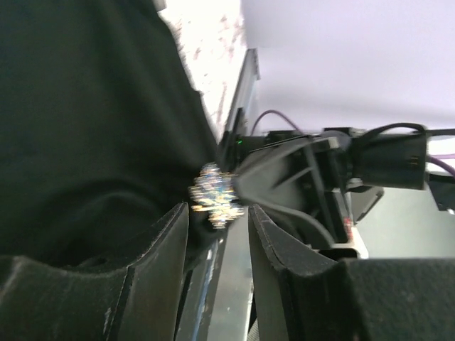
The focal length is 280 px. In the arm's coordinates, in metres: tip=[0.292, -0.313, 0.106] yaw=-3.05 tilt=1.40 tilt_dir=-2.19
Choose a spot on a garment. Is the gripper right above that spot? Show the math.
Garment: at (78, 138)
Where the gripper would land: (83, 203)
Offset right in the picture ≈ -0.006 m
Offset up in the picture ≈ 0.040 m
Picture right, in the arm's axes = (cos(yaw), sin(yaw)) = (cos(-3.05), sin(-3.05)) = (-0.996, -0.091)
Picture up, in the arm's axes = (-sin(yaw), cos(yaw)) = (0.091, -0.996)
Move = offset right × picture right + offset up × picture up = -0.006 × (-0.996, -0.091) + 0.040 × (0.091, -0.996) = (0.010, -0.039) m
Target = tip + move = (0.292, -0.313) + (0.010, -0.039) = (0.302, -0.352) m
Length of the move = √(0.010² + (-0.039)²) = 0.040 m
Lined up (within 0.02 m)? 0.040 ≥ 0.02, so no
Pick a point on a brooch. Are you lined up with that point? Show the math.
Brooch: at (212, 191)
Where the gripper would land: (83, 203)
Offset right in the picture ≈ 0.023 m
Offset up in the picture ≈ 0.007 m
Picture right, in the arm's axes = (cos(yaw), sin(yaw)) = (cos(-3.05), sin(-3.05)) = (-0.996, -0.091)
Picture up, in the arm's axes = (-sin(yaw), cos(yaw)) = (0.091, -0.996)
Move = offset right × picture right + offset up × picture up = 0.023 × (-0.996, -0.091) + 0.007 × (0.091, -0.996) = (-0.022, -0.009) m
Target = tip + move = (0.292, -0.313) + (-0.022, -0.009) = (0.270, -0.322) m
Length of the move = √((-0.022)² + (-0.009)²) = 0.024 m
Lined up (within 0.02 m)? 0.024 ≥ 0.02, so no
